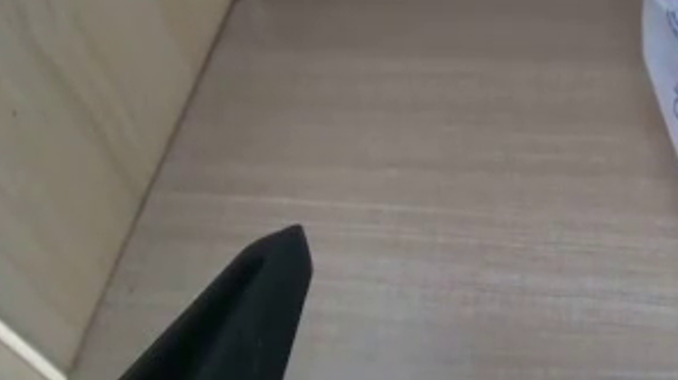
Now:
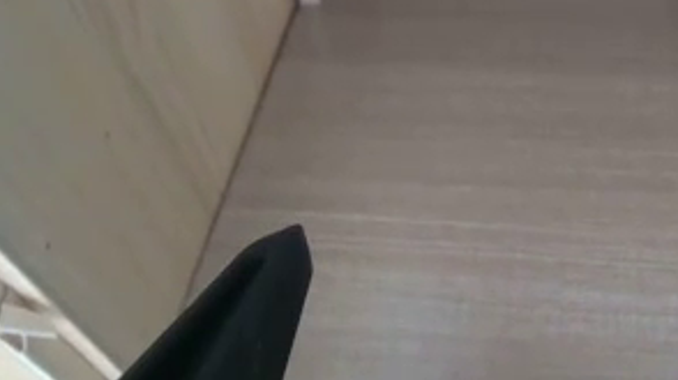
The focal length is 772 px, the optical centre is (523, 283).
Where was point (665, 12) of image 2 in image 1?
[603, 0]
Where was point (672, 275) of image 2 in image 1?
[591, 257]
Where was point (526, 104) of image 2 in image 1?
[459, 91]
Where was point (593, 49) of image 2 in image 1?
[529, 36]
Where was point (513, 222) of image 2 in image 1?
[438, 205]
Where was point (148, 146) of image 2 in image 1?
[64, 128]
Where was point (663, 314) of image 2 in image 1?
[580, 295]
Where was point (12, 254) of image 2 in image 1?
out of view
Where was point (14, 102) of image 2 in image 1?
out of view
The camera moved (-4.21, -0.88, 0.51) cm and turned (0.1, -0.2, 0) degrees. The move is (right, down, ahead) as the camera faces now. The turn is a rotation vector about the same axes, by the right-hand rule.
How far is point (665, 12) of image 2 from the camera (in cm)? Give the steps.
Match in image 1: (603, 0)
Lens distortion: small
Corrected for the turn = (603, 0) rotated by (-0.1, 0.2, 0) degrees = (606, 1)
Shift in x = 606 - 665 = -59 px
Pixels from centre = 606 - 523 = 83 px
Depth = (focal length · move right - pixels from centre · move ahead) / shift = (772 · (-4.21) - 83 · 0.51) / (-59) = (-3250.12 - 42.33) / (-59) = -3292.45 / (-59) = 55.8 cm
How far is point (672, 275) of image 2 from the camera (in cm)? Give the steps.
Match in image 1: (591, 257)
Lens distortion: small
Corrected for the turn = (591, 257) rotated by (-0.1, 0.2, 0) degrees = (594, 258)
Shift in x = 594 - 672 = -78 px
Pixels from centre = 594 - 523 = 71 px
Depth = (focal length · move right - pixels from centre · move ahead) / shift = (772 · (-4.21) - 71 · 0.51) / (-78) = (-3250.12 - 36.21) / (-78) = -3286.33 / (-78) = 42.1 cm
